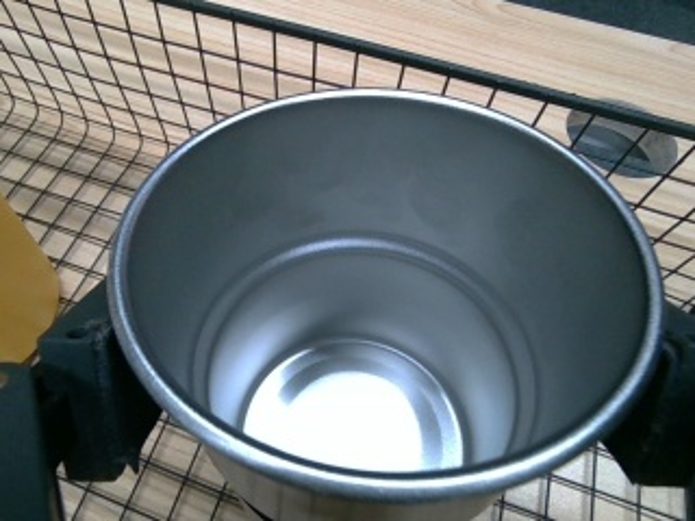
Of the surface at <42, 181> and the surface at <524, 53>, the shallower in depth is the surface at <42, 181>.
Of the surface at <137, 103> and the surface at <51, 268>, the shallower in depth is the surface at <51, 268>.
Of the surface at <424, 81> and the surface at <172, 443>, the shallower in depth is the surface at <172, 443>.
The surface at <129, 170> has a depth from the camera of 195 millimetres.
